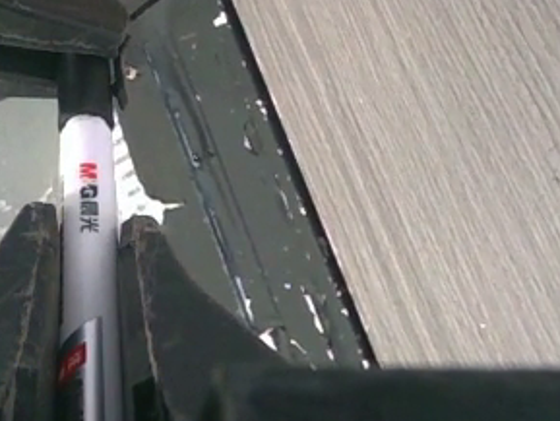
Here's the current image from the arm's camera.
Question: point 231,202 further from lens than point 526,253
Return JSON.
Answer: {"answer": true}

Question: Distance from camera to point 105,307: does it exceed 9 centimetres? Return JSON.
Answer: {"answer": true}

Question: Point 289,260 or point 458,22: which one is farther away from the camera? Return JSON.
Answer: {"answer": "point 289,260"}

Question: Find the distance between point 305,152 and the camera. (Unit: centimetres) Return JSON.
Answer: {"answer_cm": 44.3}

Question: Find the depth of point 262,286. (Unit: centimetres) Return JSON.
Answer: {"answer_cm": 46.8}

Question: what is distance between point 305,152 and point 289,260
(Unit: centimetres) Return JSON.
Answer: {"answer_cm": 5.8}

